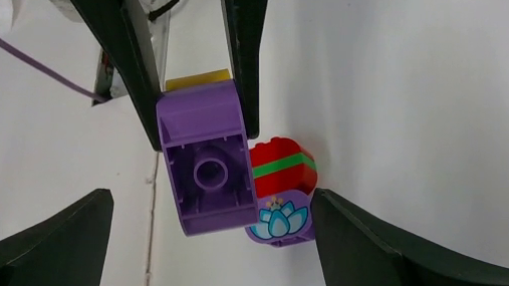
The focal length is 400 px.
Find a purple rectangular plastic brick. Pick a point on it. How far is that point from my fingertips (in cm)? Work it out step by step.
Where the fingertips would meet: at (210, 201), depth ~ 14.9 cm
Purple rectangular plastic brick: at (203, 134), depth ~ 14.8 cm
Ahead = object depth - fingertip depth = 14.8 - 14.9 = -0.1 cm
Right of the fingertips ~ -0.3 cm
Down from the fingertips ~ -2.5 cm
Straight-line distance = sqrt(ahead**2 + right**2 + down**2) = sqrt((-0.1)**2 + (-0.3)**2 + (-2.5)**2) = 2.5 cm
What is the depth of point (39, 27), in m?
0.738
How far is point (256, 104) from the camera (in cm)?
15.6
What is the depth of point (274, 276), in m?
0.341
